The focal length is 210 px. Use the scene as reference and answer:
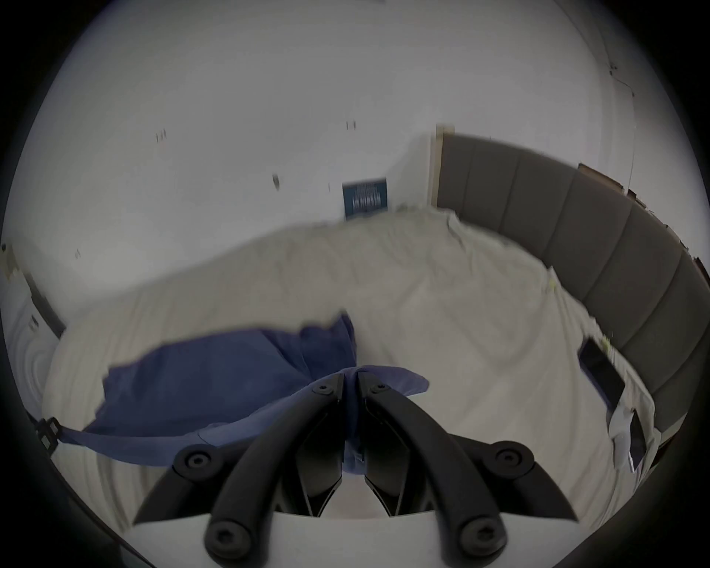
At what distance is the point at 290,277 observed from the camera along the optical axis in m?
0.463

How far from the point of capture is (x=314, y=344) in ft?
1.000

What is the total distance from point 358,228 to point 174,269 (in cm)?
69.4

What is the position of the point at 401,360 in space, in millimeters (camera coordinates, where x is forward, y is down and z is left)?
(291, 111, -68)

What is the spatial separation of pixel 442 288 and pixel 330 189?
506 millimetres

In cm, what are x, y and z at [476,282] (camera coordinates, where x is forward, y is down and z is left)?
(39.1, -0.4, -25.1)

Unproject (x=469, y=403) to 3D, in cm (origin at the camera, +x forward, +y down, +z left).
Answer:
(22.6, 15.9, -15.3)

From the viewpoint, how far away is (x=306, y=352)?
0.973ft

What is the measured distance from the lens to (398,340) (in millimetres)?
318

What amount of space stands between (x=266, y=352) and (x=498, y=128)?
1303 millimetres

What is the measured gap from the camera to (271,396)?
247 mm

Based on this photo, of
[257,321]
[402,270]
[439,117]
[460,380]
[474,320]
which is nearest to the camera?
[460,380]

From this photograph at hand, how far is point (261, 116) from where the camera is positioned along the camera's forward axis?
0.446 metres

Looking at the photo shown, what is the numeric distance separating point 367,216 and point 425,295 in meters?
0.429

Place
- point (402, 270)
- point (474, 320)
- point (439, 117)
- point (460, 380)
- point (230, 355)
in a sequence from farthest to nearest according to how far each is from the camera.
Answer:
1. point (439, 117)
2. point (402, 270)
3. point (474, 320)
4. point (230, 355)
5. point (460, 380)

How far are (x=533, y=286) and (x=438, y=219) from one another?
1.185 feet

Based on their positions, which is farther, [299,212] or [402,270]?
[299,212]

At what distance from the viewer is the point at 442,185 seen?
66.6 centimetres

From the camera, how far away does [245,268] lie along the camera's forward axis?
0.509 m

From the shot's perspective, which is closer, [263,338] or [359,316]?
[263,338]

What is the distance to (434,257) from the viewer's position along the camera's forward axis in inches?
18.57

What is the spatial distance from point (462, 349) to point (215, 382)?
15.36 inches
